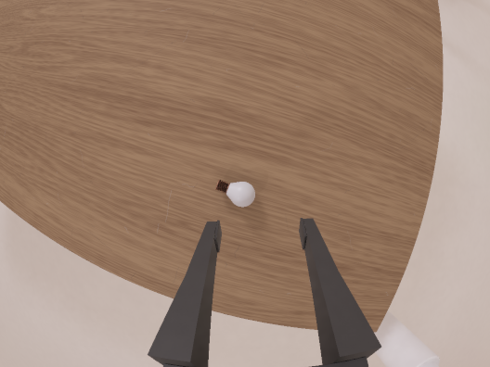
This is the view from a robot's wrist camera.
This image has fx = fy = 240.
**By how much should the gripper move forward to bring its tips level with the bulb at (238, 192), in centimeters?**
6.5 centimeters.

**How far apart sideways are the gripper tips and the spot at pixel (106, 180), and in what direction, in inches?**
7.1 inches to the left.

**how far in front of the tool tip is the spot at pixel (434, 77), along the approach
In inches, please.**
7.0 inches.

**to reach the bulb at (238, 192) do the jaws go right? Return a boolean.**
False

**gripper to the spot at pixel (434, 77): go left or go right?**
Right.

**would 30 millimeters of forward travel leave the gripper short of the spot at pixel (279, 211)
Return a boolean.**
True

